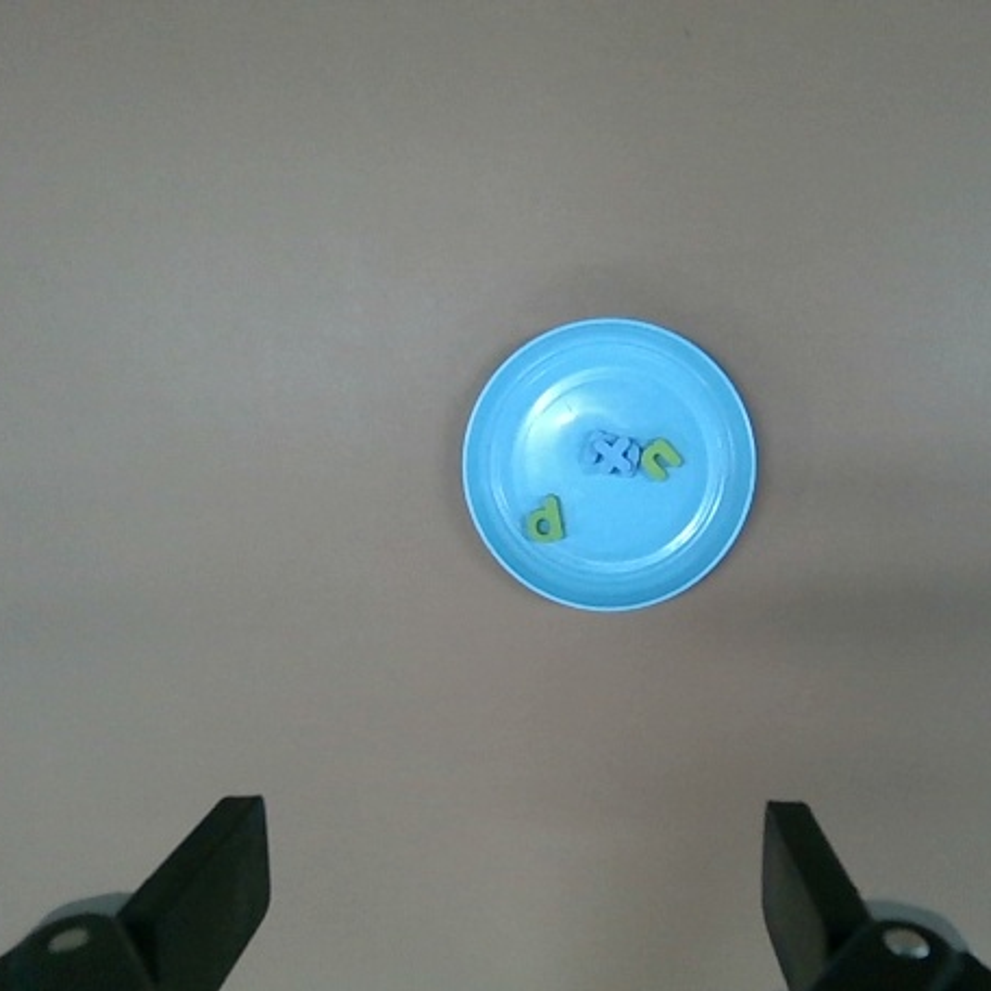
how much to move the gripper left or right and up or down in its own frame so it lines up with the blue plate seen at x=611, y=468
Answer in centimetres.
Right by 4.0 centimetres, up by 6.8 centimetres

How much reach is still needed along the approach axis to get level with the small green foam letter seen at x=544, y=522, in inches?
Approximately 17.3 inches

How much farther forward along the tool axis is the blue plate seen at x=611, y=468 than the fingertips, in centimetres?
Approximately 43.5 centimetres

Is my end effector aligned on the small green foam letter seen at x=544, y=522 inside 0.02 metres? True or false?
False

